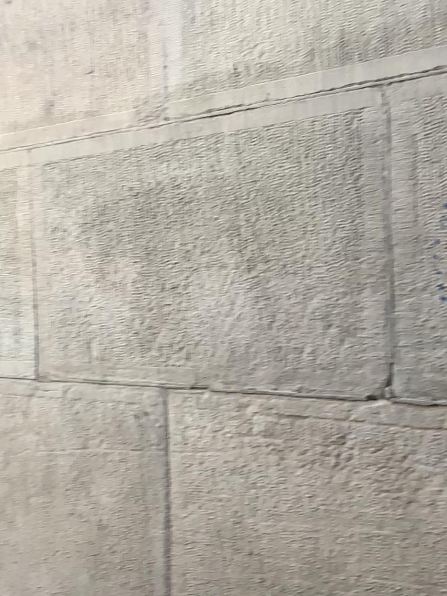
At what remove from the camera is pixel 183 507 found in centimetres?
260

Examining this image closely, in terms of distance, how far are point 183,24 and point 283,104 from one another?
0.49 m

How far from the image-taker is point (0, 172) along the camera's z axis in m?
3.03

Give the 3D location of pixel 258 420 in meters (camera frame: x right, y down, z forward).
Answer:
(0.11, 0.39, 2.44)

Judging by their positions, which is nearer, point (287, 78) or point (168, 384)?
point (287, 78)

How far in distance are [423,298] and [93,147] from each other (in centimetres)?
131

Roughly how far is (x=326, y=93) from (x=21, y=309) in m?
1.45

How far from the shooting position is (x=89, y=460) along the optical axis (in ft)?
9.24

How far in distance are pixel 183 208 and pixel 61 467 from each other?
1.11 m

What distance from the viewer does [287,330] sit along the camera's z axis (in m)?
2.38

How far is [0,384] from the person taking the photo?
306 cm

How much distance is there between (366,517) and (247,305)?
731 millimetres

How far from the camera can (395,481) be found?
220 centimetres

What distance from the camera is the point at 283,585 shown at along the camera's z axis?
2.40 meters

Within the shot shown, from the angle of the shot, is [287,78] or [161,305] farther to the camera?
[161,305]

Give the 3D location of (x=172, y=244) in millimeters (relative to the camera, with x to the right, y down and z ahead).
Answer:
(-173, -181, 2597)

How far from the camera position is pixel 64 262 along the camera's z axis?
285cm

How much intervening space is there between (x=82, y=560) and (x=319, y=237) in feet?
5.00

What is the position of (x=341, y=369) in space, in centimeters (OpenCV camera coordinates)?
(35, 21, 229)

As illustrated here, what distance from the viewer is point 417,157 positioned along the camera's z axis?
7.06ft
